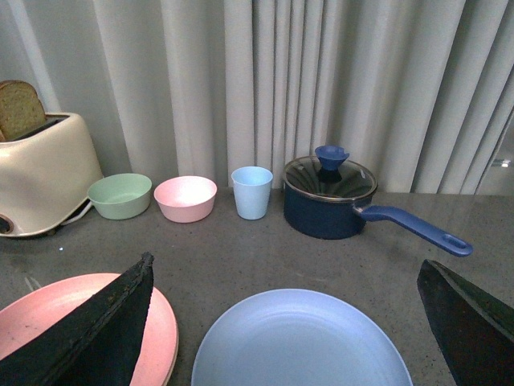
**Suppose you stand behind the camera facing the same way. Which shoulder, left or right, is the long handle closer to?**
Right

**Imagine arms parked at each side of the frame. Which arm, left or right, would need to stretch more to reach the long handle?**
Left

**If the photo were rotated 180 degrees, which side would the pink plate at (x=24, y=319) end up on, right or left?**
Right

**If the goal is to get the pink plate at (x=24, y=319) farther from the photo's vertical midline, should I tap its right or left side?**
Right

